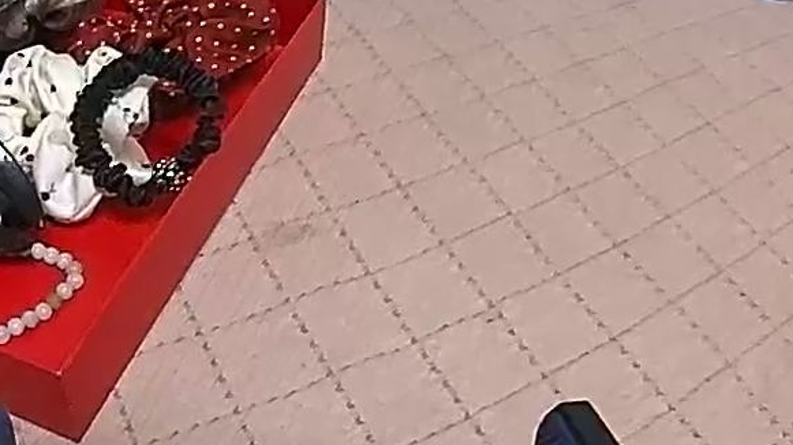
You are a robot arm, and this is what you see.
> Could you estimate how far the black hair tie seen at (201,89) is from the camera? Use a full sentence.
In this image, the depth of the black hair tie seen at (201,89) is roughly 0.288 m.
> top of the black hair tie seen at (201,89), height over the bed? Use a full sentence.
The top of the black hair tie seen at (201,89) is 0.058 m above the bed.
